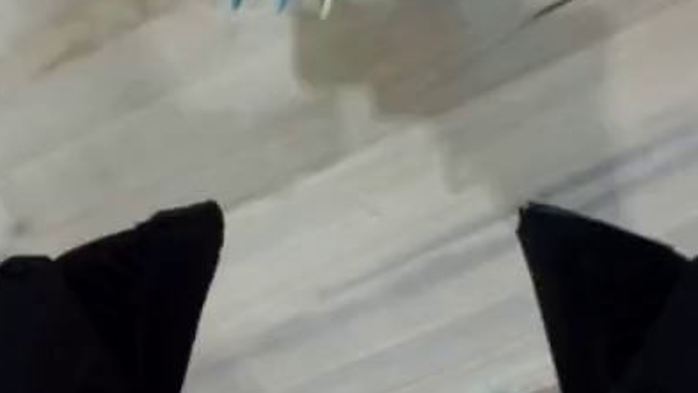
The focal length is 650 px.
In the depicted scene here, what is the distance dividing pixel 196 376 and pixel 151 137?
187mm

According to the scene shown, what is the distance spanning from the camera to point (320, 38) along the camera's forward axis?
41.7cm

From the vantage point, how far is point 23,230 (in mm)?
470

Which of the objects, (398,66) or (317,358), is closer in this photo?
(398,66)

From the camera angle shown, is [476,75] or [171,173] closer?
[476,75]

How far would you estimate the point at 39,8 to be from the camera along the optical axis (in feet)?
1.376

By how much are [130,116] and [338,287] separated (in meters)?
0.186

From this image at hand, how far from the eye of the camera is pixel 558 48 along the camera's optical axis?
16.23 inches

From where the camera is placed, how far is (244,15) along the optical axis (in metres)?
0.414

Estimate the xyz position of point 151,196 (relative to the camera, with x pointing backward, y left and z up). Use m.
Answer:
(-0.456, 0.137, 0.000)

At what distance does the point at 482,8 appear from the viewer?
1.333 ft

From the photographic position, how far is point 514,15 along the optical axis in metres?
0.407

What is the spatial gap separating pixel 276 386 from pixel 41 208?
0.214 meters

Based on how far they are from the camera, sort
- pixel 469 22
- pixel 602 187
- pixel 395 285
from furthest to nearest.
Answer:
pixel 395 285, pixel 602 187, pixel 469 22

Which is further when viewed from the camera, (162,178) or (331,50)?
(162,178)

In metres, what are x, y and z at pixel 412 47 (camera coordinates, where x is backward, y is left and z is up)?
(-0.416, -0.041, 0.097)

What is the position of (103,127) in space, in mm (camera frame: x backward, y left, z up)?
(-443, 166, 47)

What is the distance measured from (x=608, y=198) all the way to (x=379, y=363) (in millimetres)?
205

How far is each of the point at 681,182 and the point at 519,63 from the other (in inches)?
5.51

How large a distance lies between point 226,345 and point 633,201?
12.23 inches

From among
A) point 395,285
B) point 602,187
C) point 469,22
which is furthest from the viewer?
point 395,285

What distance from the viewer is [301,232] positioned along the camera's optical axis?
46.1 centimetres

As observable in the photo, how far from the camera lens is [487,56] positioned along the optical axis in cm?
41.6
